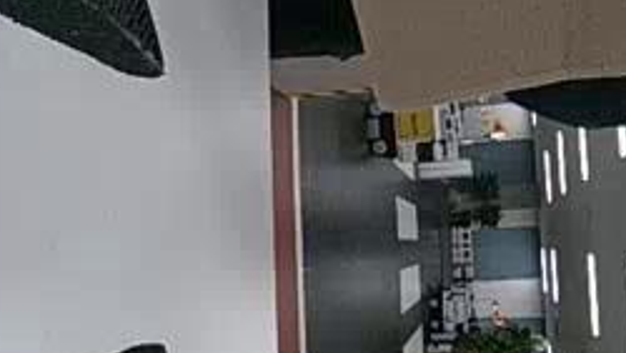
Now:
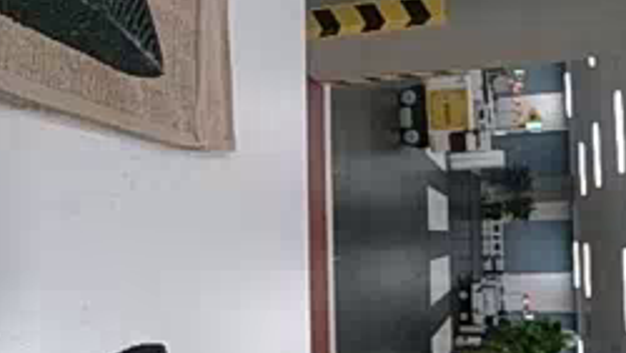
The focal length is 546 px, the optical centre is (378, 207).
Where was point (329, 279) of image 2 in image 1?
[299, 290]
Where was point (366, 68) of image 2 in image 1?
[333, 82]
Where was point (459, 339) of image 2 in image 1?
[430, 347]
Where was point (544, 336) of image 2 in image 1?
[514, 342]
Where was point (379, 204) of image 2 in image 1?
[348, 214]
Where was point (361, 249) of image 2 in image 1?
[331, 259]
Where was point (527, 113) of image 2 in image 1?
[492, 123]
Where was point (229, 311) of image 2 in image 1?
[199, 327]
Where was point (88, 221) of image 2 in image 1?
[68, 249]
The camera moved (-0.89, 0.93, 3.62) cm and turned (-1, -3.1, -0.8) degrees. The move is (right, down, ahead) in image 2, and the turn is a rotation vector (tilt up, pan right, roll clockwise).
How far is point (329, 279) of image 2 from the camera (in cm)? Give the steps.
Same point in image 1: (299, 290)
Lens distortion: small
Without the rotation = (299, 290) rotated by (1, 3.1, 0.8) degrees = (328, 279)
Shift in x = 328 - 329 = -1 px, too small to triangulate
Estimated depth ≈ 313.1 cm
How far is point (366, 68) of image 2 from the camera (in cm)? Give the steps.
Same point in image 1: (333, 82)
Lens distortion: small
Without the rotation = (333, 82) rotated by (1, 3.1, 0.8) degrees = (364, 72)
Shift in y = 72 - 68 = 4 px, too small to triangulate
Estimated depth ≈ 283.1 cm
